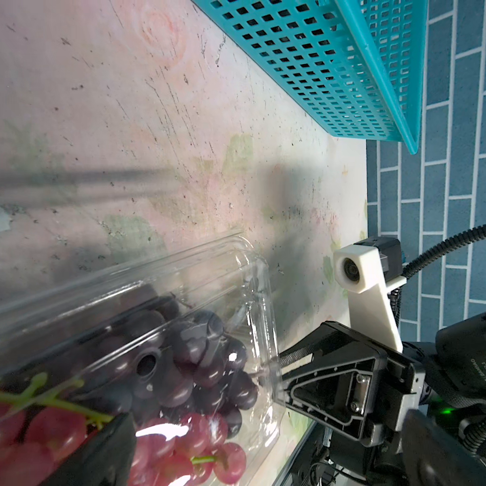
Query: In the gripper frame, what is the left/right and up/down move toward the teal basket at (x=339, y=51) (metres)? No need to be exact. Return JSON. Count left and down as positive.
Result: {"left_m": -0.05, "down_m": -0.12}
Query: How far should I advance the hand so its fingertips are level with the teal basket (metres)? No need to be exact. Return JSON.
Result: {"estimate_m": 0.17}
